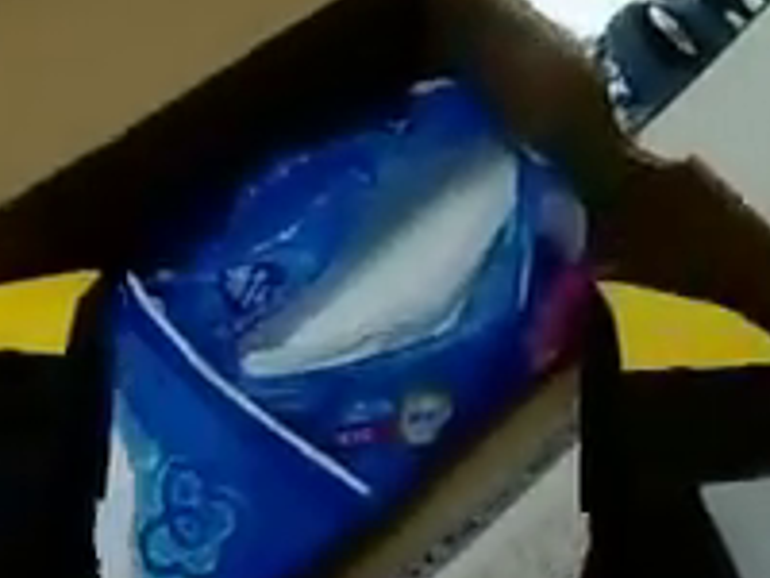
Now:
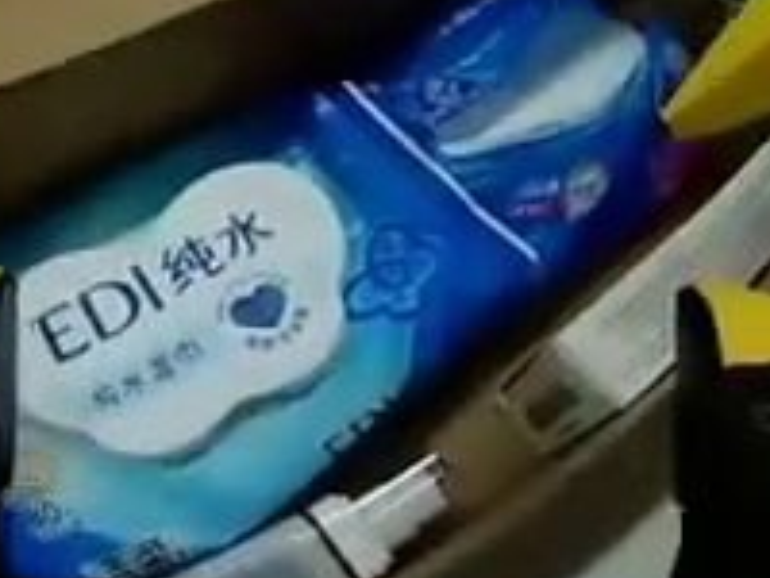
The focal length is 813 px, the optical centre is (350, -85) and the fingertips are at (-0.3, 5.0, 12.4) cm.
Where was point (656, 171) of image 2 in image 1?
[530, 344]
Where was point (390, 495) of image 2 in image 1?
out of view
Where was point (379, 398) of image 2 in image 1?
out of view
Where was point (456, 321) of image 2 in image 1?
out of view
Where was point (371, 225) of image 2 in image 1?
[164, 460]
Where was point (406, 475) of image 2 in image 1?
out of view
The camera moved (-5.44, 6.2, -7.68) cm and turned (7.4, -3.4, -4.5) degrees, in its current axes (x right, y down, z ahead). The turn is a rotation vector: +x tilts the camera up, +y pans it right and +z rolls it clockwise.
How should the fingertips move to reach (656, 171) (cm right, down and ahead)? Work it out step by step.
Same point in image 1: (530, 344)
Lens distortion: too large to triangulate
Depth ~ 25.5 cm
Right of the camera ~ 10.5 cm
Down from the camera ~ 8.7 cm
From the fingertips = (right, down, depth) - fingertips = (10.5, 8.7, 25.5) - (-0.3, 5.0, 12.4) = (10.8, 3.7, 13.1) cm
Between the fingers? no
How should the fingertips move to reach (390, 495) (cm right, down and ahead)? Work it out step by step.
Same point in image 1: out of view, so can't triangulate
Depth ~ 17.7 cm
Right of the camera ~ 1.1 cm
Down from the camera ~ 15.5 cm
From the fingertips = (right, down, depth) - fingertips = (1.1, 15.5, 17.7) - (-0.3, 5.0, 12.4) = (1.4, 10.5, 5.3) cm
Between the fingers? no
